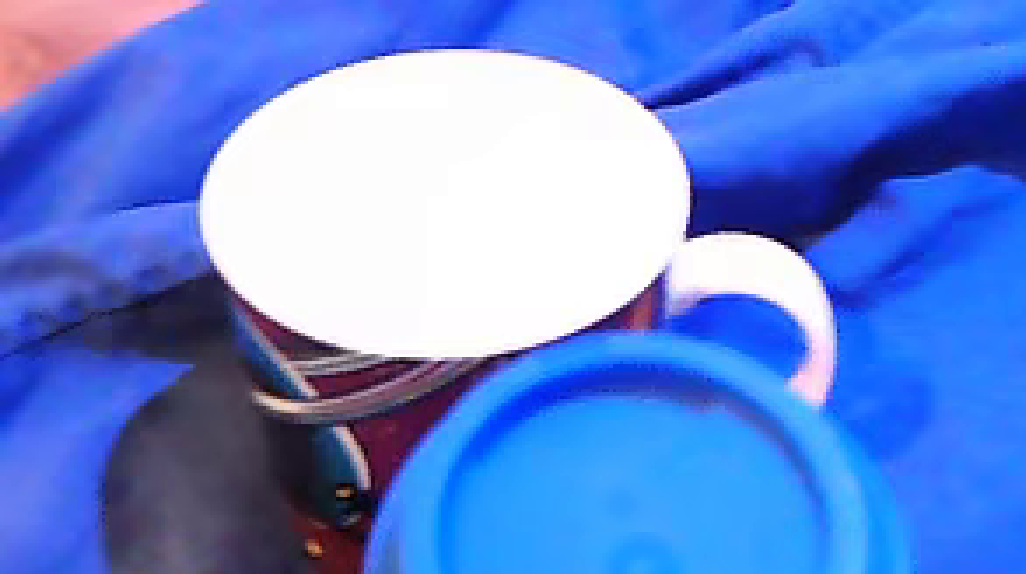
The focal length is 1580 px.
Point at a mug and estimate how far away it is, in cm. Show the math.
Location: (439, 215)
Opposite edges: (250, 372), (687, 191)
Size in the image = √((687 - 250)² + (372 - 191)²) = 473 px
True size ≈ 7.8 cm
Depth = focal length × true size / size in the image = 1580 × 7.8 / 473 = 26.1 cm
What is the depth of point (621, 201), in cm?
26.4
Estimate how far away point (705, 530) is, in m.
0.100
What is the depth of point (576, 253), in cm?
25.4
